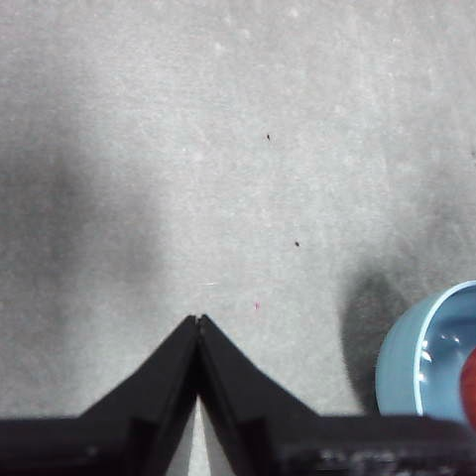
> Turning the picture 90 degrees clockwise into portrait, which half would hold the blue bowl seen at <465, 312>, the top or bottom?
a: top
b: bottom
b: bottom
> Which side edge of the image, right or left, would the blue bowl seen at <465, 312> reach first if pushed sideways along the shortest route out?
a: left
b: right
b: right
